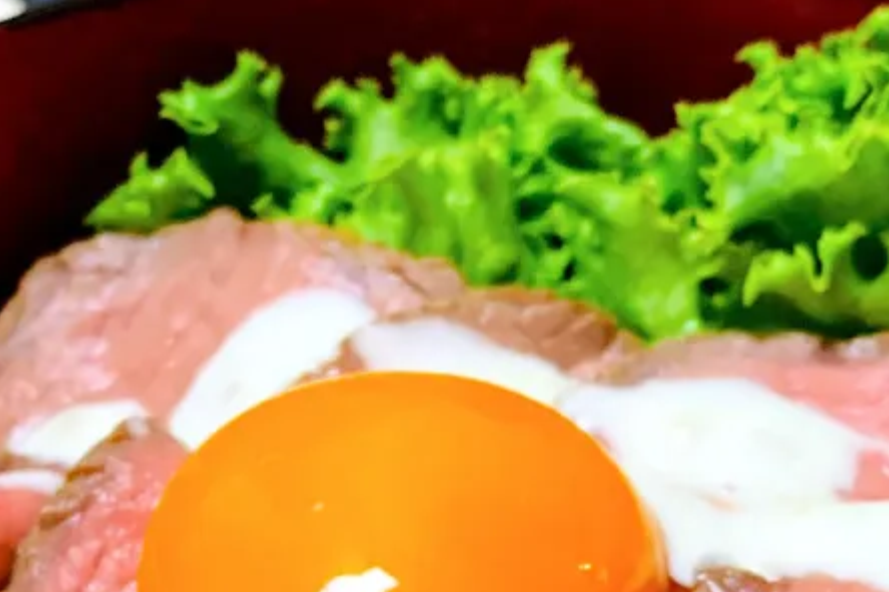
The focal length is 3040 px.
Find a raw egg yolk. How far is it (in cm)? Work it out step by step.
Pixel: (395, 563)
Opposite edges: (139, 579), (659, 551)
Size in the image = √((659 - 139)² + (579 - 551)²) = 521 px
True size ≈ 4.1 cm
Distance from the camera = focal length × true size / size in the image = 3040 × 4.1 / 521 = 23.9 cm
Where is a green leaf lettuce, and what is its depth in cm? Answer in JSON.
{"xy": [723, 197], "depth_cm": 27.4}
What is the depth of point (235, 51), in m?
0.286
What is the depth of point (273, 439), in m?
0.247
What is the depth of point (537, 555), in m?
0.236
